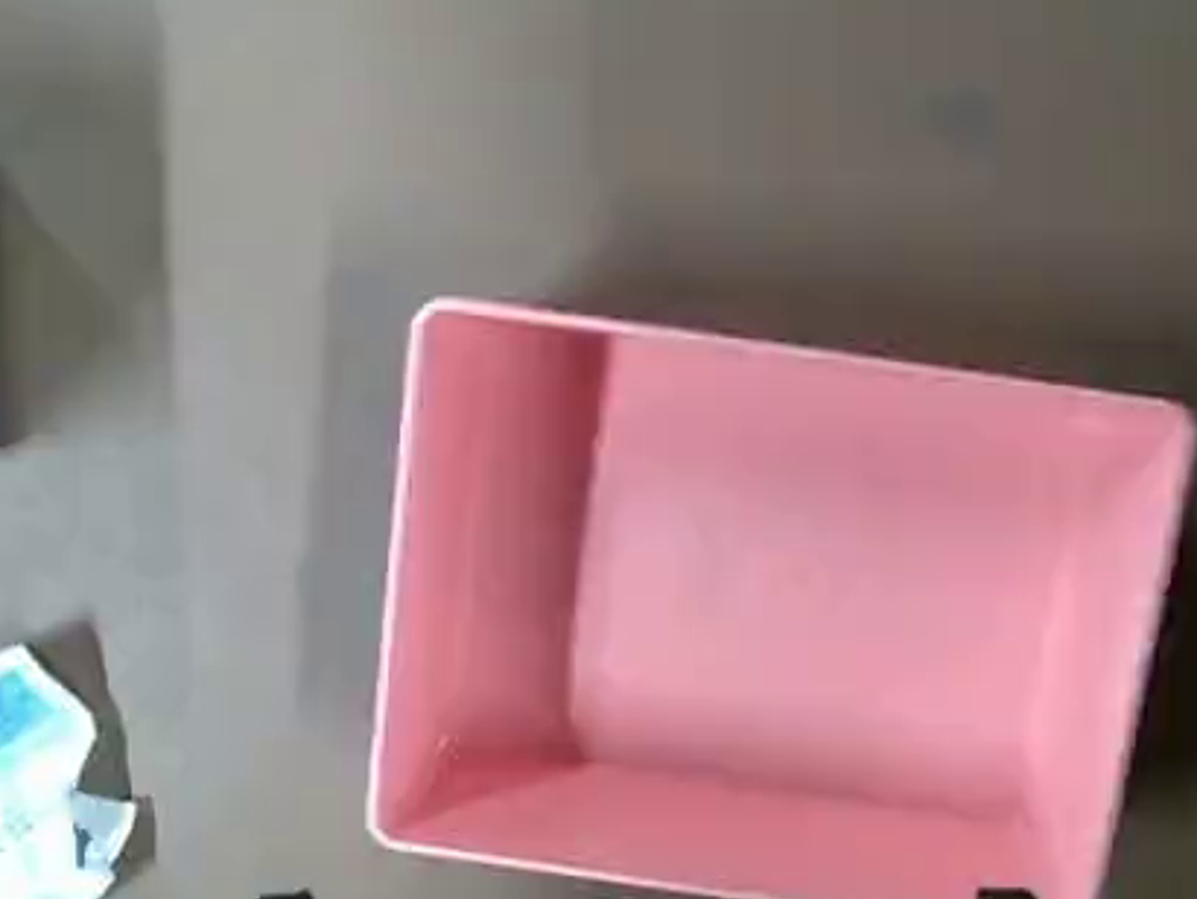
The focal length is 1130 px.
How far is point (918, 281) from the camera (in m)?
0.549
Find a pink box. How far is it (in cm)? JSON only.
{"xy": [763, 620], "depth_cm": 57.5}
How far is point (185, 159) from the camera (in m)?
0.554
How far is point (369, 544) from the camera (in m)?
0.580
